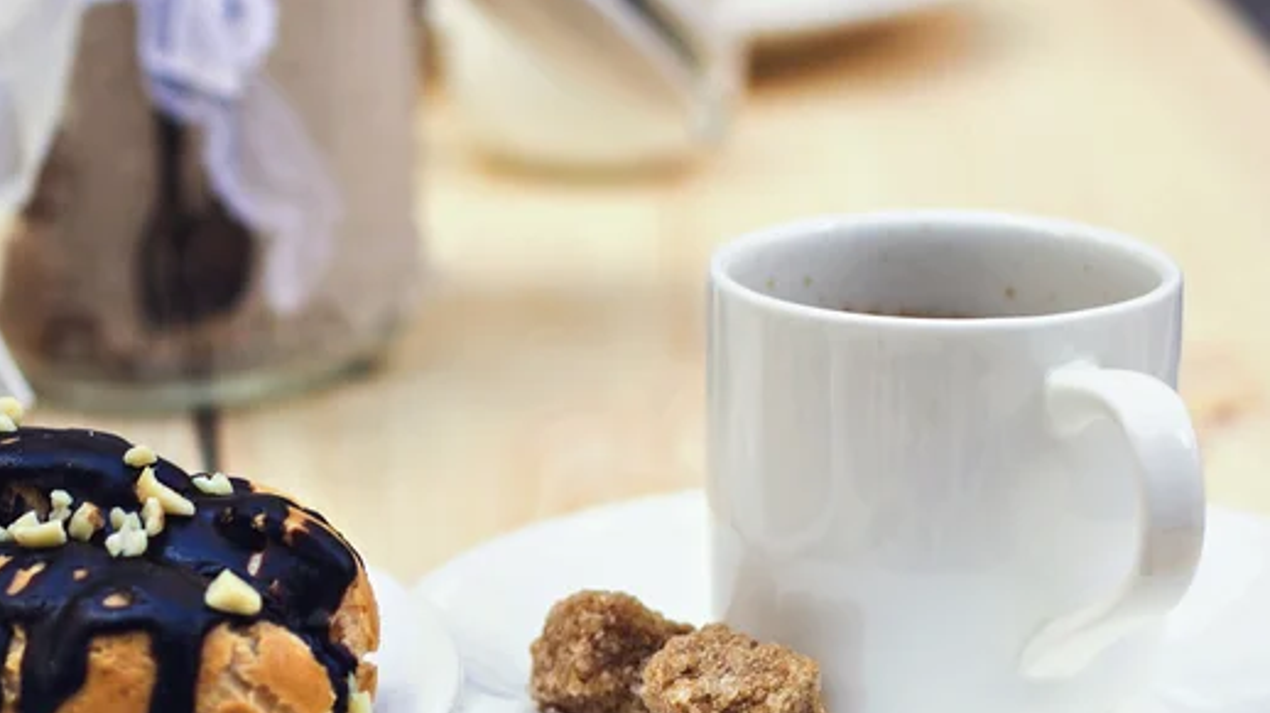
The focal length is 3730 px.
Along the camera's viewing axis, the cup handle is 434 mm out.
The range from the camera to the spot at pixel 1251,79 is 846 mm.
The distance from the camera to the white fabric ribbon located at 175,33 comes out to 590 mm.
The estimated depth of the spot at pixel 40,211 from the camera is 607 mm.
Checking the spot at pixel 523,280 against the white coffee cup, the one with less depth is the white coffee cup.
